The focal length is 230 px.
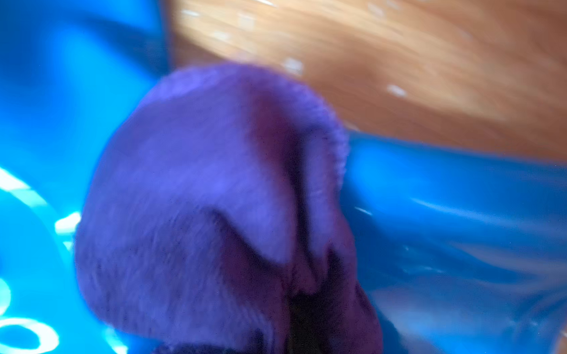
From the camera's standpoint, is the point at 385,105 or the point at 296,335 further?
the point at 385,105

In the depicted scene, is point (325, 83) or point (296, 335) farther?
point (325, 83)

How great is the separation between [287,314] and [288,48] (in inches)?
4.44

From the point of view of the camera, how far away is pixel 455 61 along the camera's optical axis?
10.5 centimetres

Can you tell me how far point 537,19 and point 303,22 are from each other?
0.330 ft

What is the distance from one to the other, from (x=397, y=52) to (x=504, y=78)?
4.6 cm

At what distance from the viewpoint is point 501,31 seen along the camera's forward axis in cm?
10.2

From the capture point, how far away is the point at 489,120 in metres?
0.105

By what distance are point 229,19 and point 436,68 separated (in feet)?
0.353

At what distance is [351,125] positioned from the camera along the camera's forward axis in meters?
0.114

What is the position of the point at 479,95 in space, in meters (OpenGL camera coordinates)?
(0.088, 0.035, -0.105)

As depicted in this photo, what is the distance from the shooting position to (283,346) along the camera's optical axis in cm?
7.0

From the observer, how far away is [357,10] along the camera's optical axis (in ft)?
0.362

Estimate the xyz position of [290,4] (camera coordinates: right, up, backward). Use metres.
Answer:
(0.004, 0.085, -0.115)

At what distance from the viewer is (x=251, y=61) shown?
0.120 meters

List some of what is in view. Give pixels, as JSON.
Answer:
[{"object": "bunched cloth", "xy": [217, 194]}]

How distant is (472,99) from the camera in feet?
0.346

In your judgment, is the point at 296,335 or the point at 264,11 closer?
the point at 296,335
